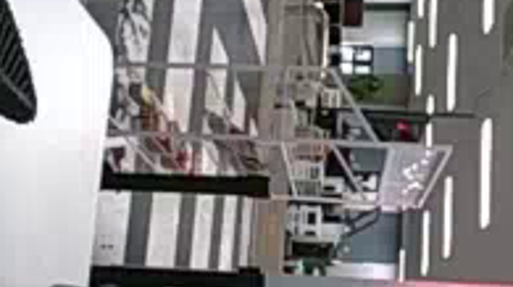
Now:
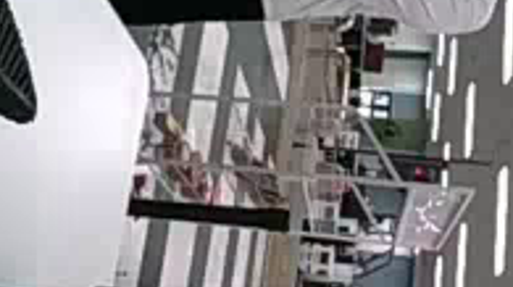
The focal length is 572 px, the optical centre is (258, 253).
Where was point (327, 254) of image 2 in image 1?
[314, 214]
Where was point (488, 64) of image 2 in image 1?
[468, 13]
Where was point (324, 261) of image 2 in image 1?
[312, 222]
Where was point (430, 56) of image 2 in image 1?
[410, 7]
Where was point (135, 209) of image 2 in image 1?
[115, 183]
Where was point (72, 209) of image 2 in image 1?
[41, 196]
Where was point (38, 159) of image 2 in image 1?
[1, 150]
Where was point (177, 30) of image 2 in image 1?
out of view
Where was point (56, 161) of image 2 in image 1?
[21, 151]
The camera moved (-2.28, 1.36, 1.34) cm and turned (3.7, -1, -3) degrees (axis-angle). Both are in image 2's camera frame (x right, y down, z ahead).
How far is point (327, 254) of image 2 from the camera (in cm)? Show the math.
Match in image 1: (314, 214)
Lens distortion: small
Corrected for the turn = (314, 214) rotated by (-3.7, 1, 3) degrees = (325, 254)
Parallax in x = 325 - 327 = -2 px, too small to triangulate
Depth by eye ≈ 547.0 cm
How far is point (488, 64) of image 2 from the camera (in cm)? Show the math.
Match in image 1: (468, 13)
Lens distortion: small
Corrected for the turn = (468, 13) rotated by (-3.7, 1, 3) degrees = (485, 65)
Parallax in x = 485 - 488 = -3 px, too small to triangulate
Depth by eye ≈ 603.6 cm
